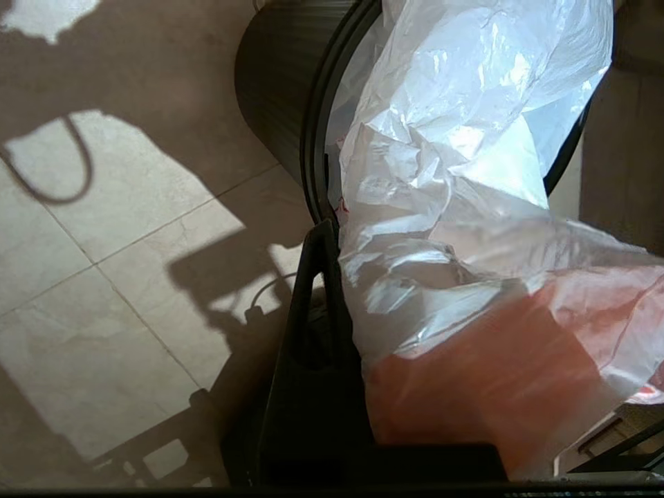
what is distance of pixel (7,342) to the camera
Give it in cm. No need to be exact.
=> around 52 cm
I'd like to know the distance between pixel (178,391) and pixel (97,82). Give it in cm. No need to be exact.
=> around 46 cm
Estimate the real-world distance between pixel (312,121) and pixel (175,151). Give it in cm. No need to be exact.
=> around 28 cm
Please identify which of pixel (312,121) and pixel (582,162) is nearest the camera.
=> pixel (312,121)
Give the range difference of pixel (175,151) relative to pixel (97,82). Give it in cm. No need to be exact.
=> around 7 cm
